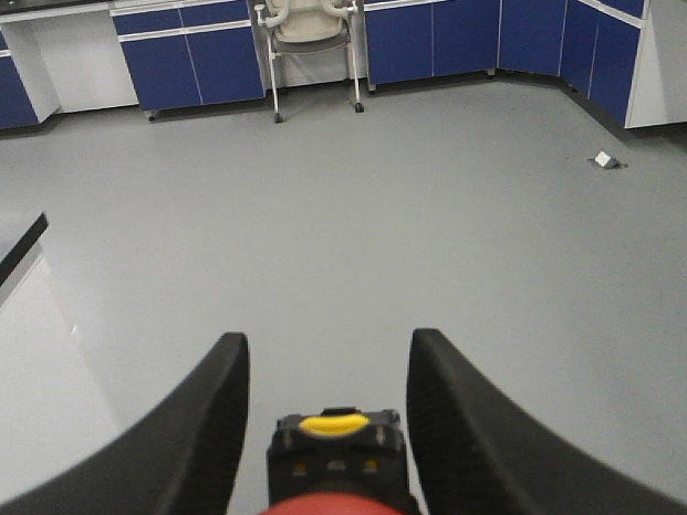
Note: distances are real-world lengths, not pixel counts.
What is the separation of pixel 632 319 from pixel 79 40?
3389 millimetres

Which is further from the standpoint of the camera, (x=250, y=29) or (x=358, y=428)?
(x=250, y=29)

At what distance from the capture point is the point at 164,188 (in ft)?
8.497

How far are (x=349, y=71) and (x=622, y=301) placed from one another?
2.483 m

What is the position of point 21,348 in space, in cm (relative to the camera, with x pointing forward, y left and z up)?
(79.3, 46.4, -13.1)

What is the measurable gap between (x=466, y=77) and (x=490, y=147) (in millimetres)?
1075

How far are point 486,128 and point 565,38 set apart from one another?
0.693 meters

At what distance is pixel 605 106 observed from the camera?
8.407ft

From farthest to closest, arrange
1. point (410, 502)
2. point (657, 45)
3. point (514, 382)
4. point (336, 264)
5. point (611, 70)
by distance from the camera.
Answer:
point (611, 70)
point (657, 45)
point (336, 264)
point (514, 382)
point (410, 502)

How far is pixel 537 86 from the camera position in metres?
3.159

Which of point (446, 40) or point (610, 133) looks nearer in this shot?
point (610, 133)

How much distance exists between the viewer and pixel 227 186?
254.0cm

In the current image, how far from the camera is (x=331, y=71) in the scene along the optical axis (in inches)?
140.12

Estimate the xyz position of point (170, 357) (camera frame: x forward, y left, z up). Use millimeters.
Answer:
(1633, 512, -296)

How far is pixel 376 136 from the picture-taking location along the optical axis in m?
2.826

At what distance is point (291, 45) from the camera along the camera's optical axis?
118.33 inches

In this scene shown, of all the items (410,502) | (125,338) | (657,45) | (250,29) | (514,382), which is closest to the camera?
(410,502)

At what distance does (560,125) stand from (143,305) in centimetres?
208.6

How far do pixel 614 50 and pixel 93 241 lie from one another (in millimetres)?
2380

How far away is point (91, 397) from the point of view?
38.84 inches

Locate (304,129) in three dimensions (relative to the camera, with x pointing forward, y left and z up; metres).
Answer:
(3.013, 0.216, 0.713)

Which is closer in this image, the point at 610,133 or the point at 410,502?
the point at 410,502

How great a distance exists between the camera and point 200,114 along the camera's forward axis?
135.05 inches
